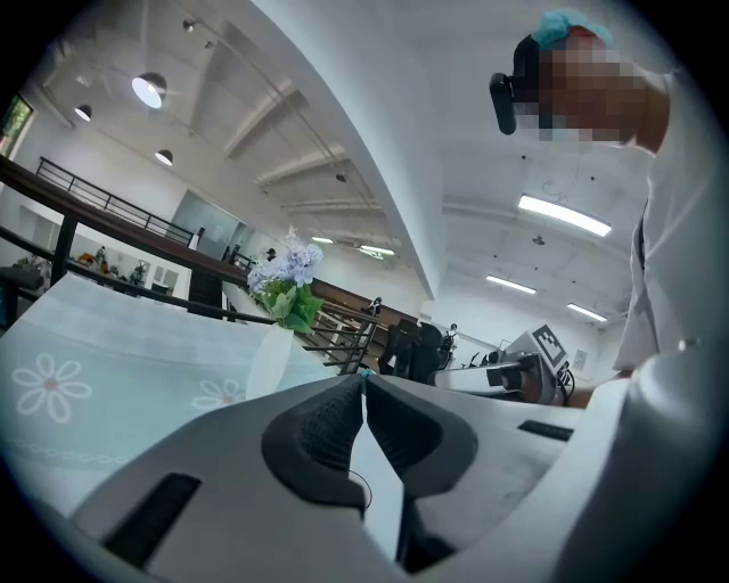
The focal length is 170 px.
the point at (513,204) distance to camera (meters) = 2.22
less depth (the point at (342,220) vs the point at (400,322)) = point at (400,322)
true distance the point at (335,255) to the point at (343,207) (meters) = 2.24
direct distance the point at (342,220)–the point at (400,322) (meters) = 3.96
farther from viewpoint the point at (335,255) vs the point at (306,187) = point at (335,255)
3D dist the point at (513,204) to the point at (376,237) (meters) = 3.68
camera range to the point at (343,207) (meters) = 4.32
